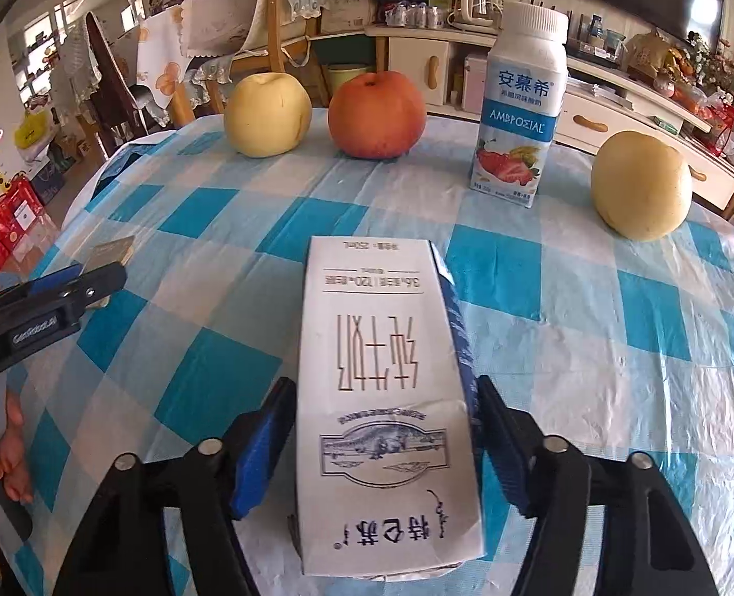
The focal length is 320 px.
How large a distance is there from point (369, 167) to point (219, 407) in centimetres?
19.2

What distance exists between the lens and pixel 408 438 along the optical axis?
8.7 cm

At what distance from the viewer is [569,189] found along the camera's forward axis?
0.202 m

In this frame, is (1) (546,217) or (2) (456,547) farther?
(1) (546,217)

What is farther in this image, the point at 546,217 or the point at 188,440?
the point at 546,217

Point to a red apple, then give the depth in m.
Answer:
(376, 114), 0.196 m

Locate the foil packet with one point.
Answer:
(114, 251)

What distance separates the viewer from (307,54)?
44.63 inches

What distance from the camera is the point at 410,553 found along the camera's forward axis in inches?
2.59

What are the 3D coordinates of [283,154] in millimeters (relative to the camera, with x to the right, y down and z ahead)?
(-76, -127, 257)

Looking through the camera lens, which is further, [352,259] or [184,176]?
[184,176]

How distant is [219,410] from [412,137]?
21.8 cm

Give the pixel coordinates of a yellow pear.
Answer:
(267, 114)

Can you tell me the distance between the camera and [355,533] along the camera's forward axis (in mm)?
70

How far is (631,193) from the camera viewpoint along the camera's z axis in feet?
0.465

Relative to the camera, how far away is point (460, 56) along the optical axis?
930 millimetres

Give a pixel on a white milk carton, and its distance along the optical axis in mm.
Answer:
(385, 399), 95 mm

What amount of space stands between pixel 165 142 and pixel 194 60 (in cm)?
112.4

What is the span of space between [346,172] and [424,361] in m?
0.173

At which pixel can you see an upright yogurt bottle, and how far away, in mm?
(520, 104), 141 mm

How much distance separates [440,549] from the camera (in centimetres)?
6.6

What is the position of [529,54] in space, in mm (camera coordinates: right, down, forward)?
(85, -133, 117)
